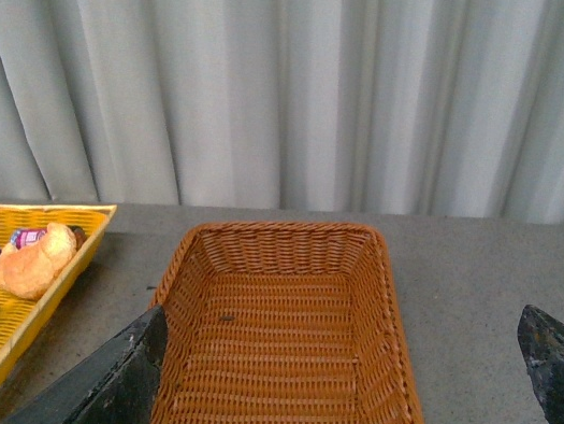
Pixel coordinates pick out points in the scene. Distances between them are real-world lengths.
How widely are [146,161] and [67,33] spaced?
0.209 m

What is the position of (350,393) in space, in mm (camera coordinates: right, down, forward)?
(64, 168, 391)

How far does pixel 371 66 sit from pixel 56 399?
63.4cm

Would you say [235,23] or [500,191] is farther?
[500,191]

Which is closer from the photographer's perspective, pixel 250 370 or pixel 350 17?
pixel 250 370

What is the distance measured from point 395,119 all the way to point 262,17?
24.2 cm

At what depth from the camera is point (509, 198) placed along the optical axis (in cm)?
70.4

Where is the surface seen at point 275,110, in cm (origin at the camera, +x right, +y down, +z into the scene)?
(-0.9, -15.3, 65.0)

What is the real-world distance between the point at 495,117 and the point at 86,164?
653mm

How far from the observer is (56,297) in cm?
49.3

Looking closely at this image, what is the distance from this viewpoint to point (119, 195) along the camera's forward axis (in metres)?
0.751

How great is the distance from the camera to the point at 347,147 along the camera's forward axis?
678mm

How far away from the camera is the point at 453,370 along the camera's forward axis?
0.421 metres

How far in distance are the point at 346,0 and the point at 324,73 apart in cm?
9.7

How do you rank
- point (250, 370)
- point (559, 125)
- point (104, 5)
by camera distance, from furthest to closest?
point (559, 125), point (104, 5), point (250, 370)

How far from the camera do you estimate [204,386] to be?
1.315ft

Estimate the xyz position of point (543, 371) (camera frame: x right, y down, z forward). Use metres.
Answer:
(0.054, 0.033, 0.086)

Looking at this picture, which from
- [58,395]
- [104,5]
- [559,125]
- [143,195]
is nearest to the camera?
[58,395]

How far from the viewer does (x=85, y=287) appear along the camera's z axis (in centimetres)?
55.5

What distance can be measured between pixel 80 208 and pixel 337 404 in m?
0.439

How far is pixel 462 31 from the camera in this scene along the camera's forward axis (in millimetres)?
592

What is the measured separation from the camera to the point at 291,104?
0.653 m
